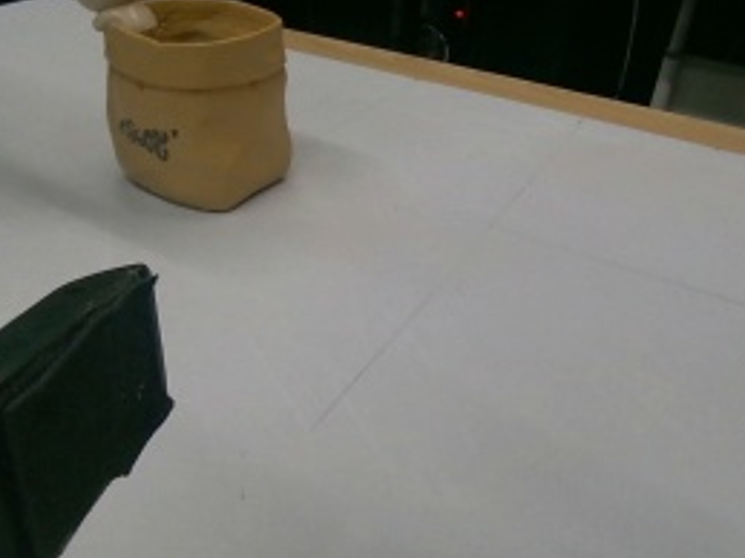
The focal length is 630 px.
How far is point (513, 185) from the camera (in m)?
0.317
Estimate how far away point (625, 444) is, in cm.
18.7
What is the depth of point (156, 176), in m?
0.280
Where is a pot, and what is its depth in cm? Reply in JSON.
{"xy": [199, 104], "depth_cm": 25.5}
